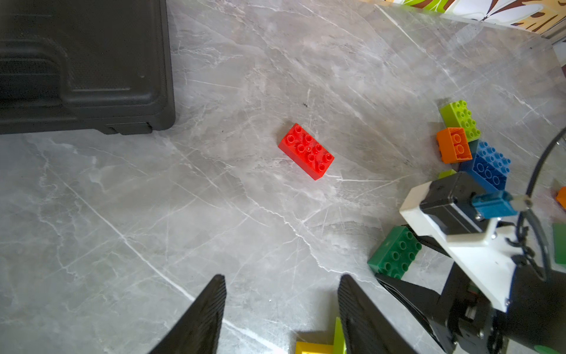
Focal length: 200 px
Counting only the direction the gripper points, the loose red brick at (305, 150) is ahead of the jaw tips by 16 cm.
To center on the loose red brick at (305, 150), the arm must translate right.
